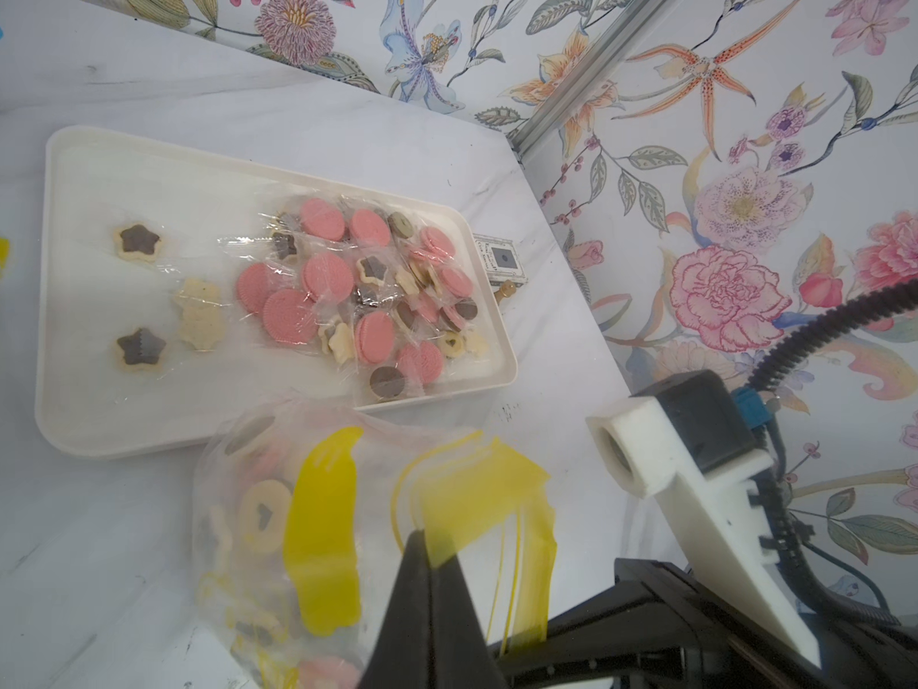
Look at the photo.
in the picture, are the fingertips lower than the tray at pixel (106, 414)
yes
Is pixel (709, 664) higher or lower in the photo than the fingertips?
lower
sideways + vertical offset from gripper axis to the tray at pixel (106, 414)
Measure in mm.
left 197 and down 57
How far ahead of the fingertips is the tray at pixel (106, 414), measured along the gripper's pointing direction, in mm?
125
